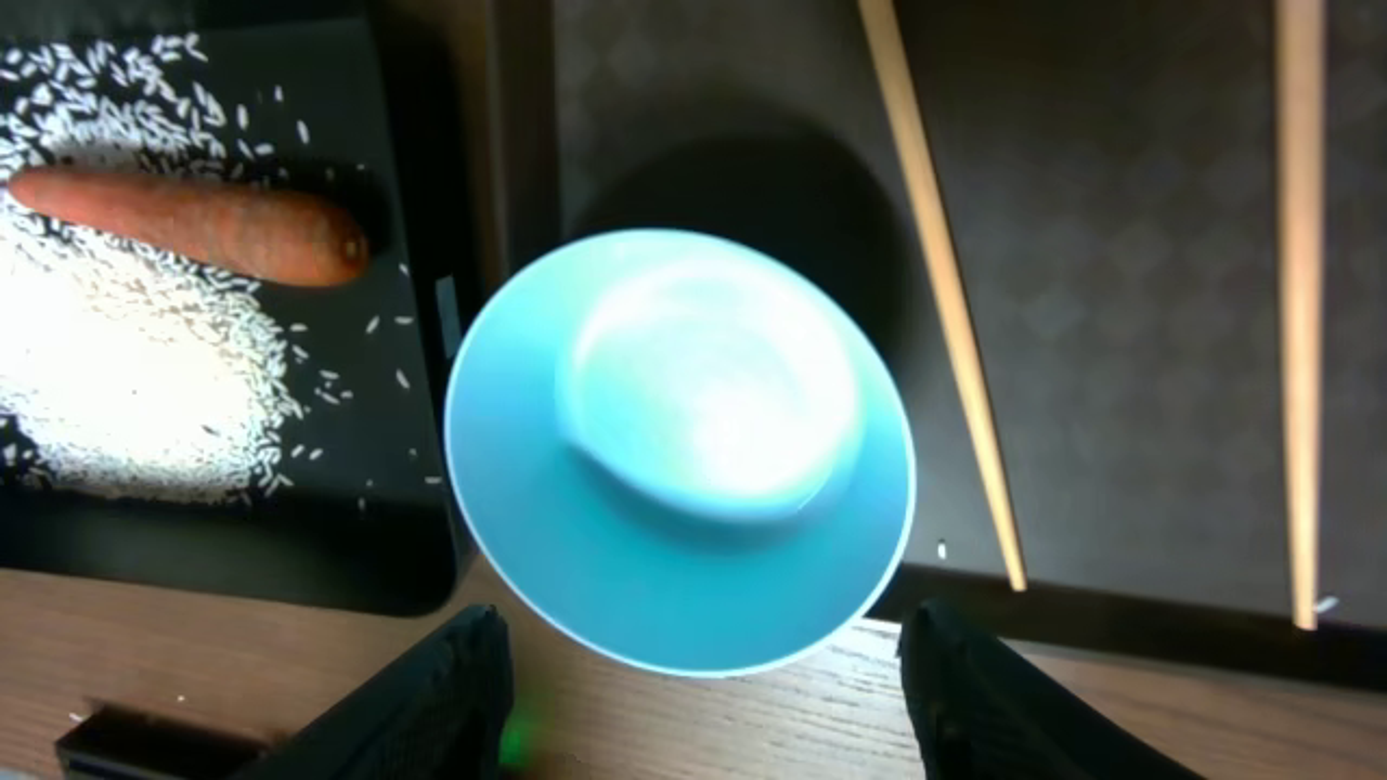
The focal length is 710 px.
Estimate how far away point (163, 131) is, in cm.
22.7
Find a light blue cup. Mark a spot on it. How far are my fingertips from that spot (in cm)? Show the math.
Where the fingertips would meet: pixel (691, 640), depth ≈ 9.5 cm
Light blue cup: pixel (681, 456), depth ≈ 22.0 cm
Forward = object depth - fingertip depth = 22.0 - 9.5 = 12.5 cm
Right of the fingertips ≈ -0.4 cm
Down from the fingertips ≈ -1.3 cm
Total distance = √(forward² + right² + down²) = √(12.5² + (-0.4)² + (-1.3)²) = 12.6 cm
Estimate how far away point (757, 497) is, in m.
0.215
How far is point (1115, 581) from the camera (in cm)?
20.3
